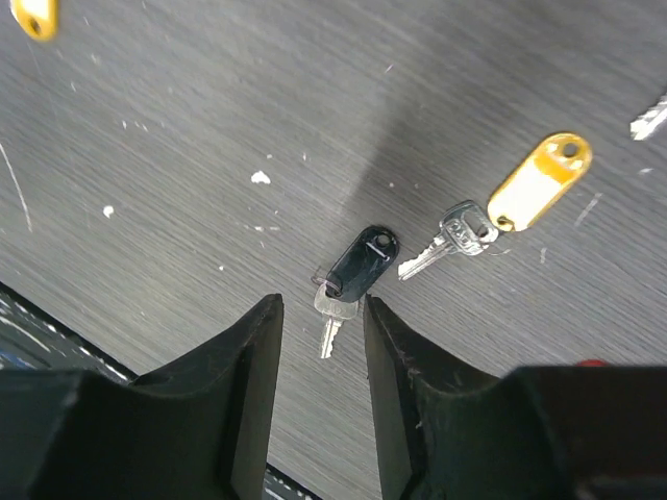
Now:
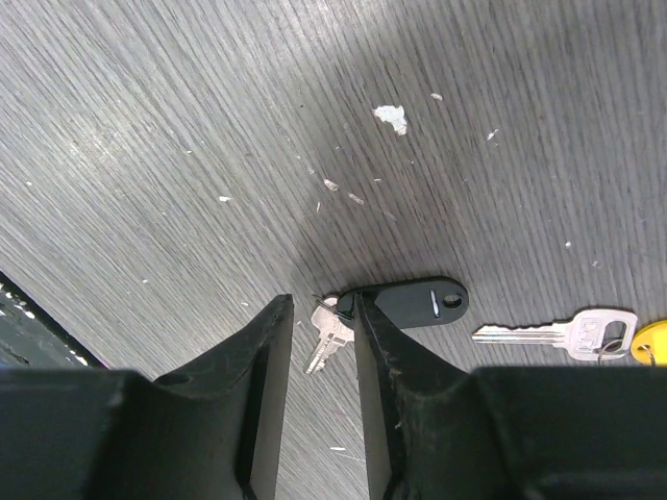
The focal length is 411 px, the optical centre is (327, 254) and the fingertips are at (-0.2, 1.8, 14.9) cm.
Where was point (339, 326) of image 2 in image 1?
[334, 307]
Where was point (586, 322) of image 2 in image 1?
[451, 226]
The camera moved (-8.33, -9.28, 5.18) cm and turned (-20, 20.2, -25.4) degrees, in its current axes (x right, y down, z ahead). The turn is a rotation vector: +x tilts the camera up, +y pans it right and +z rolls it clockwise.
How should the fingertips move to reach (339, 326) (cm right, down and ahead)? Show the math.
In image 1: (334, 307)
Lens distortion: small
Corrected for the turn = (334, 307) rotated by (20, -20.2, 25.4) degrees = (194, 127)
Disparity in y = 127 - 326 = -199 px
Pixels from centre = 127 - 254 = -127 px
Depth = (focal length × move down - pixels from centre × move ahead) / disparity = (411 × (-9.28) - (-127) × 5.18) / (-199) = (-3814.08 - (-657.86)) / (-199) = -3156.22 / (-199) = 15.9 cm
Right of the camera = (x - centre x) × depth / focal length = (339 - 327) × 15.9 / 411 = 0.5 cm
Down from the camera = (y - centre y) × depth / focal length = (326 - 254) × 15.9 / 411 = 2.8 cm
Offset = (right, down, depth) - fingertips = (0.5, 2.8, 15.9) - (-0.2, 1.8, 14.9) = (0.7, 1.0, 1.0) cm
Between the fingers? maybe
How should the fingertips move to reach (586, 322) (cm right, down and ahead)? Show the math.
In image 1: (451, 226)
Lens distortion: small
Corrected for the turn = (451, 226) rotated by (20, -20.2, 25.4) degrees = (341, 108)
Disparity in x = 341 - 586 = -245 px
Pixels from centre = 341 - 327 = 14 px
Depth = (focal length × move right - pixels from centre × move ahead) / disparity = (411 × (-8.33) - 14 × 5.18) / (-245) = (-3423.63 - 72.52) / (-245) = -3496.15 / (-245) = 14.3 cm
Right of the camera = (x - centre x) × depth / focal length = (586 - 327) × 14.3 / 411 = 9.0 cm
Down from the camera = (y - centre y) × depth / focal length = (322 - 254) × 14.3 / 411 = 2.4 cm
Offset = (right, down, depth) - fingertips = (9.0, 2.4, 14.3) - (-0.2, 1.8, 14.9) = (9.2, 0.6, -0.6) cm
Between the fingers? no
